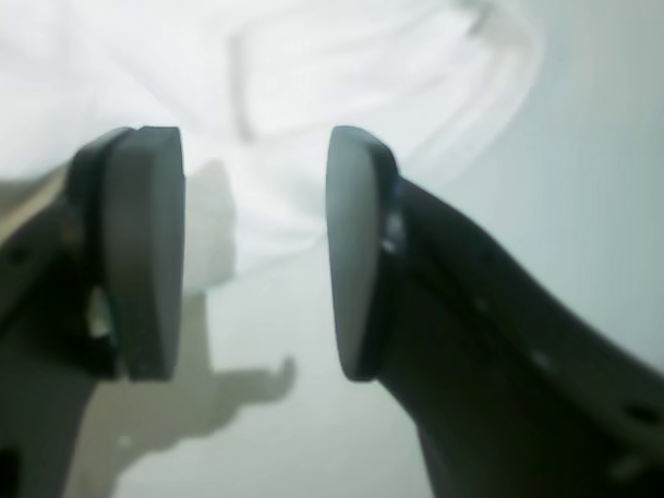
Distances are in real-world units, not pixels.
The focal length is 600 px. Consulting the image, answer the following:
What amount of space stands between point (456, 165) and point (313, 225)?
0.069 meters

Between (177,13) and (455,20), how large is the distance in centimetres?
11.4

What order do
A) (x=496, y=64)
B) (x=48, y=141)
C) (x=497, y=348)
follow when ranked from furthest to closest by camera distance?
(x=496, y=64) > (x=48, y=141) > (x=497, y=348)

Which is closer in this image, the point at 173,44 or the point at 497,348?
the point at 497,348

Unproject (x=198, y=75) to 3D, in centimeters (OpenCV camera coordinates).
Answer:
(-4.7, -6.1, 20.3)

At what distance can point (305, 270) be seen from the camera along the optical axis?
0.769 ft

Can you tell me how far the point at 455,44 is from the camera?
24.4 cm

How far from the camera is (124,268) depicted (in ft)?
0.281

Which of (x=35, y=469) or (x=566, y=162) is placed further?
(x=566, y=162)

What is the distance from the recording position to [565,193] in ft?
0.938

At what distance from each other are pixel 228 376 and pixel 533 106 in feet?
0.579

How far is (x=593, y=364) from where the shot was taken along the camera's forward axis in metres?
0.065

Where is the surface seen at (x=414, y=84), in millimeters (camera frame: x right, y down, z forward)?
(33, -67, 240)

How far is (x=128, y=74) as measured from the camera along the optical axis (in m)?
0.192

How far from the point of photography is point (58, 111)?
184 mm

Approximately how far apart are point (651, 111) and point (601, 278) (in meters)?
0.086

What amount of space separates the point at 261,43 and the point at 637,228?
21.1cm

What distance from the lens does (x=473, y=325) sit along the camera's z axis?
0.072m

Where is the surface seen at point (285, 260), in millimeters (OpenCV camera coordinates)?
(-18, 4, 230)

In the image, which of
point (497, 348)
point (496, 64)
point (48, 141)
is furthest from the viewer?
point (496, 64)

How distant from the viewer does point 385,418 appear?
0.261 metres

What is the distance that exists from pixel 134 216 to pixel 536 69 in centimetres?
23.0

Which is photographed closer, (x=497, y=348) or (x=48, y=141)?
(x=497, y=348)
